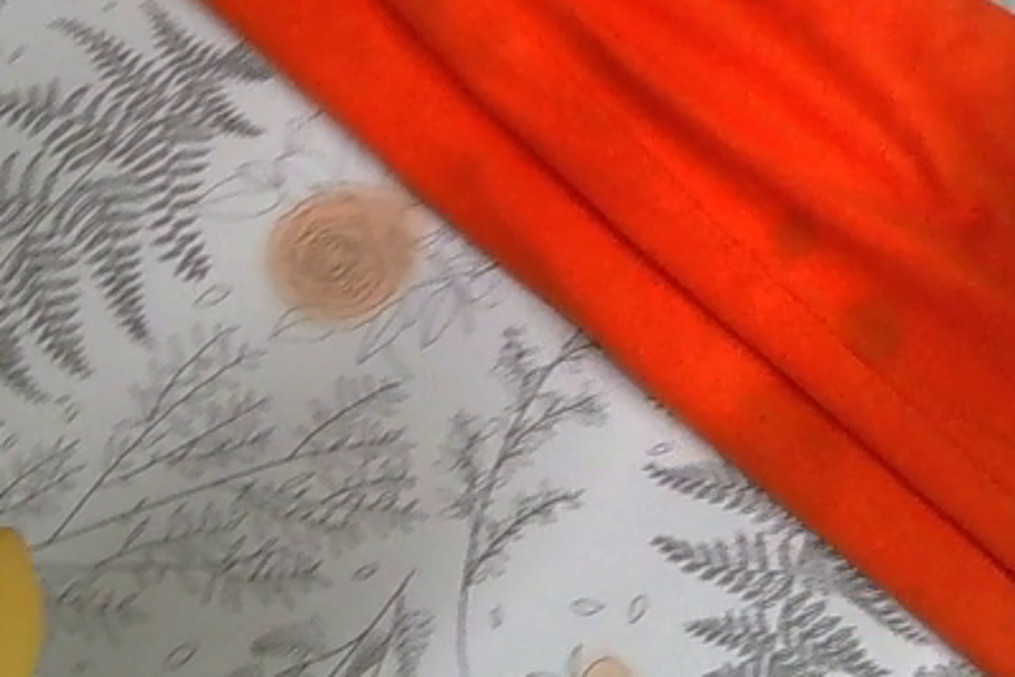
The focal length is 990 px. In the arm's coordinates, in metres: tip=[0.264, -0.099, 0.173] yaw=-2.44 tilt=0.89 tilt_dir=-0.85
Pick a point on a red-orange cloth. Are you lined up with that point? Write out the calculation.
Red-orange cloth: pixel (945, 281)
Where the gripper would land, going straight down: (538, 629)
Gap right in the image ≈ 0.111 m
Gap up in the image ≈ 0.085 m
Image right, in the arm's axes = (cos(yaw), sin(yaw)) = (cos(-2.44), sin(-2.44)) = (-0.764, -0.645)
Image up, in the arm's axes = (-sin(yaw), cos(yaw)) = (0.645, -0.764)
Move = gap right * image right + gap up * image up = 0.111 * (-0.764, -0.645) + 0.085 * (0.645, -0.764) = (-0.030, -0.137) m
Target = tip + move = (0.264, -0.099) + (-0.030, -0.137) = (0.234, -0.236) m
Distance to move = sqrt((-0.030)^2 + (-0.137)^2) = 0.140 m
Lined up (within 0.02 m)? 0.140 >= 0.02, so no
